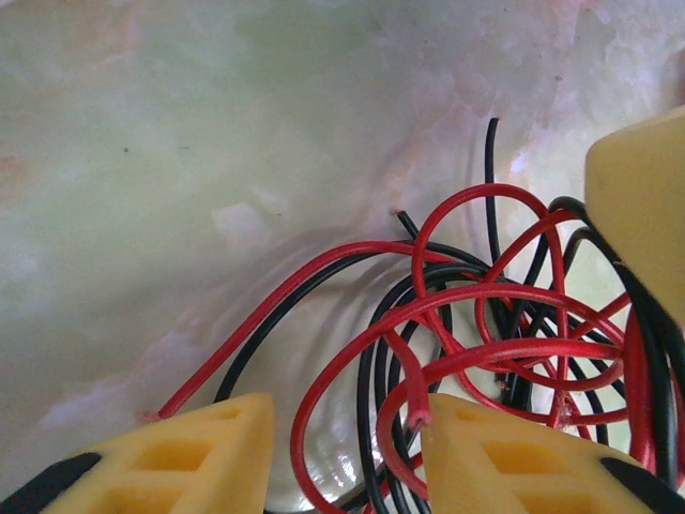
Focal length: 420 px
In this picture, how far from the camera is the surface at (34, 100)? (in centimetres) 10.4 centimetres
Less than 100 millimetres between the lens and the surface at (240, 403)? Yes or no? yes
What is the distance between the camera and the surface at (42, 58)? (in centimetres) 10.7 centimetres
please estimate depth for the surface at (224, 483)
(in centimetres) 6.0 centimetres
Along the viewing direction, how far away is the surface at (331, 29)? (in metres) 0.149 metres
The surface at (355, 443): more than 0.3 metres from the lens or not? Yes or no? no
